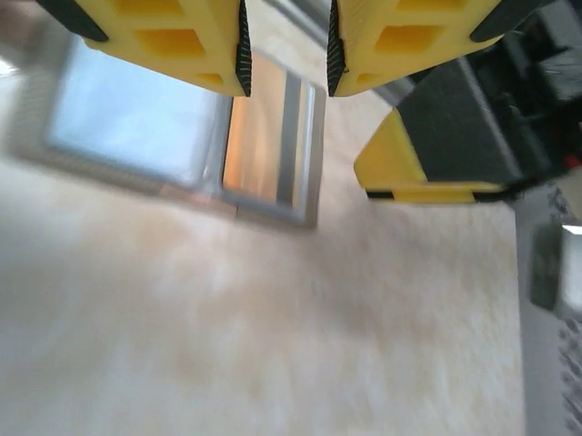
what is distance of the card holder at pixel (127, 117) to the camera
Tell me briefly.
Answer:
16.0 centimeters from the camera.
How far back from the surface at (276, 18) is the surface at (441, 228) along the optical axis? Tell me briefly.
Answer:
About 13.0 centimeters.
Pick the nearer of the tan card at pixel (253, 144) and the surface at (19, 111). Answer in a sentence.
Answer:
The surface at (19, 111) is in front.
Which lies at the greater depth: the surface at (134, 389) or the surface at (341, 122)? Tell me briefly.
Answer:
The surface at (341, 122), I'd say.
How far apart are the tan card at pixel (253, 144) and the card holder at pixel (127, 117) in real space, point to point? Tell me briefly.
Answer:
approx 7.1 centimeters
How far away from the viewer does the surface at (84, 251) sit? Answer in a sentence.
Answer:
The camera is 14.5 centimeters from the surface at (84, 251).
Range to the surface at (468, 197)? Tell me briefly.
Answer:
20.1 centimeters from the camera.
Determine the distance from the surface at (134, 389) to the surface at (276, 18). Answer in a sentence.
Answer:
It's about 23.1 centimeters.
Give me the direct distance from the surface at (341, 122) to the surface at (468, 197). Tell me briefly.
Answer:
Best guess: 11.3 centimeters.
